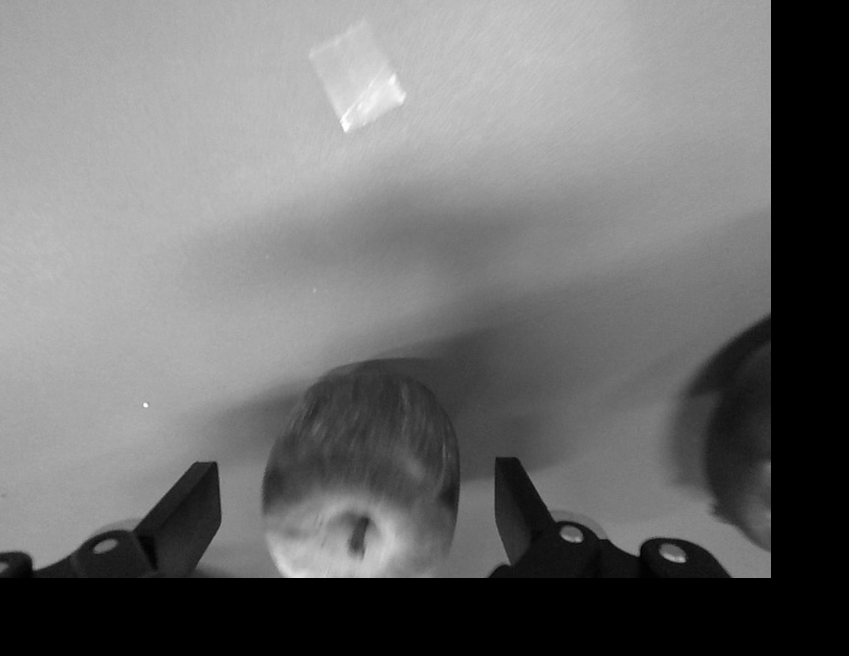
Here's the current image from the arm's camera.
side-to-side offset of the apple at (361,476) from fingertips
0.3 centimeters right
